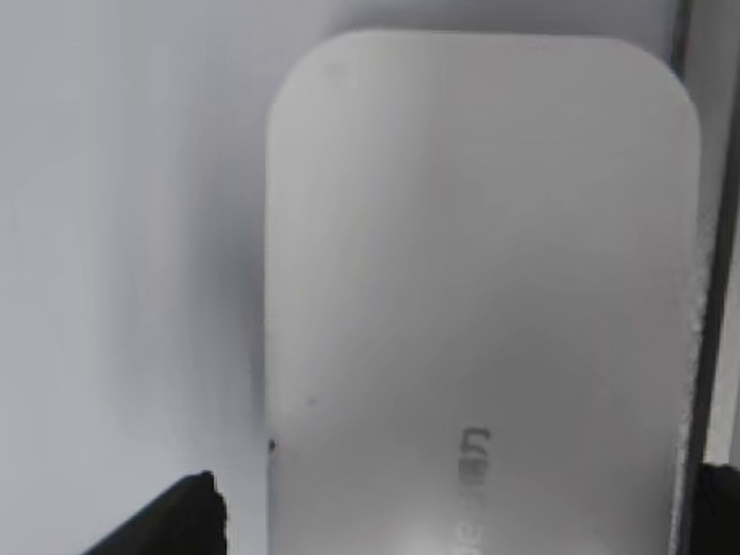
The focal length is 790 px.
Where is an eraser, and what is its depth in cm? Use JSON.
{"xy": [481, 417], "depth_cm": 11.8}
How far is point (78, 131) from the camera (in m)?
0.141
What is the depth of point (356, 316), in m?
0.118
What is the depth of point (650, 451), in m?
0.119
